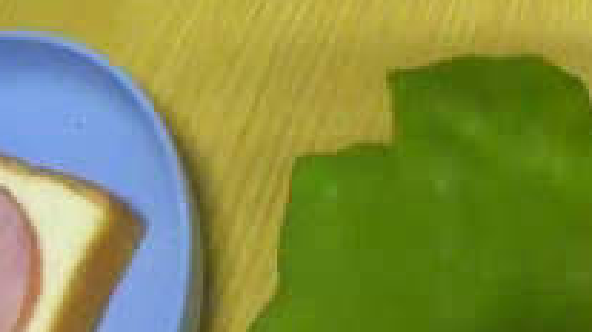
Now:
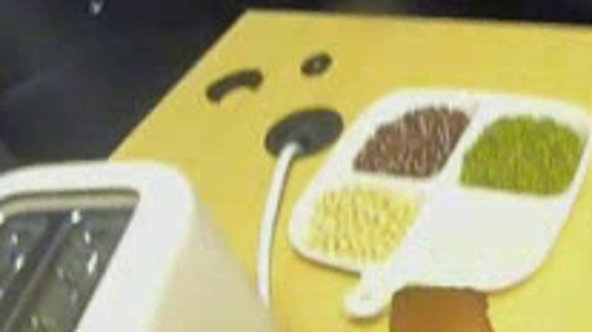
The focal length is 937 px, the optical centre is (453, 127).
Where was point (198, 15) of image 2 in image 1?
out of view
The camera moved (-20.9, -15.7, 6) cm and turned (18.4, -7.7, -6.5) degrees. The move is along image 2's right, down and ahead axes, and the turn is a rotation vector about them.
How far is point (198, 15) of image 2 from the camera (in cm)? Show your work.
In image 1: out of view, so can't triangulate
Depth by eye ≈ 85.7 cm
